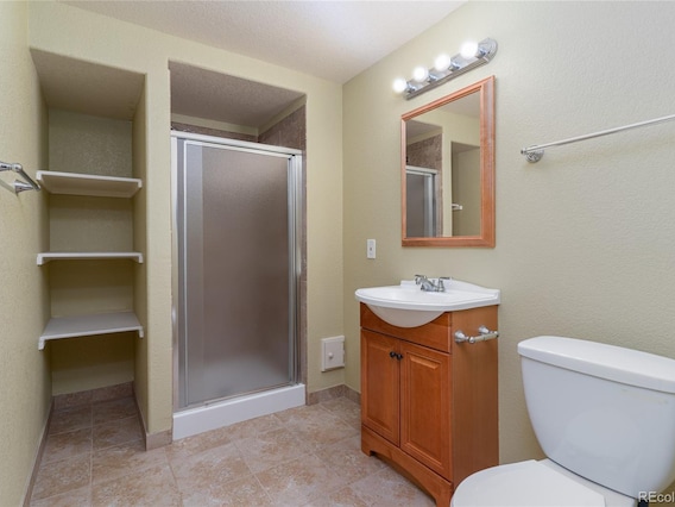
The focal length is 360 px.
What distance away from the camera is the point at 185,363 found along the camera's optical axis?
2174 millimetres

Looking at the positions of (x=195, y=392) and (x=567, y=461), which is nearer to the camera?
(x=567, y=461)

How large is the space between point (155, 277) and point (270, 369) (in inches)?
38.8

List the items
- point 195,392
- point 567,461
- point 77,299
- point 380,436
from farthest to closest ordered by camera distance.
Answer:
1. point 77,299
2. point 195,392
3. point 380,436
4. point 567,461

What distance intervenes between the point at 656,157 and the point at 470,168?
2.34 feet

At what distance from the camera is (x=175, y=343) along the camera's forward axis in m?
2.12

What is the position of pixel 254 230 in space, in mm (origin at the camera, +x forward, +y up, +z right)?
(2412, 154, -549)

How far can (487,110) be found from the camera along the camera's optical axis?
5.49 feet

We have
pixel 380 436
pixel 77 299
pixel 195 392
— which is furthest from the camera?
pixel 77 299

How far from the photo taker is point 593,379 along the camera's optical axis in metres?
1.09

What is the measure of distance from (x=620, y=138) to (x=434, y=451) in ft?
4.58

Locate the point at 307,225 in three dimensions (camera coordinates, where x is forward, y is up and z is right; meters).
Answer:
(2.54, 0.20, -0.21)

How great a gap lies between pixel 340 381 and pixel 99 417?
1650 mm

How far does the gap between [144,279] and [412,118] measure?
5.97ft

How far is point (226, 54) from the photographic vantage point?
2216 millimetres

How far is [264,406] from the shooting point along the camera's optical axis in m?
2.39

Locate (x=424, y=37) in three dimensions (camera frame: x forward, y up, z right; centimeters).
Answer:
(201, 119, 48)

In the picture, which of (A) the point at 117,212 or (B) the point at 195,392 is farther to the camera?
(A) the point at 117,212

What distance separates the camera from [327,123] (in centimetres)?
262

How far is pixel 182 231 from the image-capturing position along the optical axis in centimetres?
214

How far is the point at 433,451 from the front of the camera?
156 cm

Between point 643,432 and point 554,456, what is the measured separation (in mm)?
287
